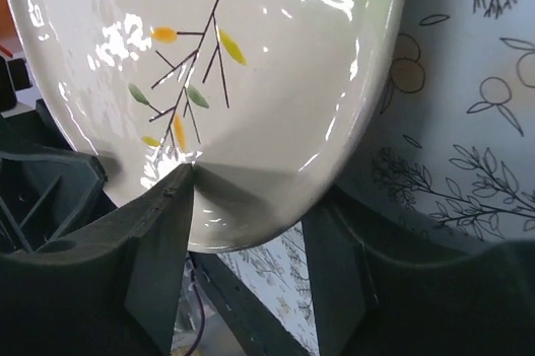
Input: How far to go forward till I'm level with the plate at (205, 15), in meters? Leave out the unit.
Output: 0.033
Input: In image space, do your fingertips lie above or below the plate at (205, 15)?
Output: below
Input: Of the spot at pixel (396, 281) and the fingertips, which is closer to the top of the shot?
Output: the fingertips
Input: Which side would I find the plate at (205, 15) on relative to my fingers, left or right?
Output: left
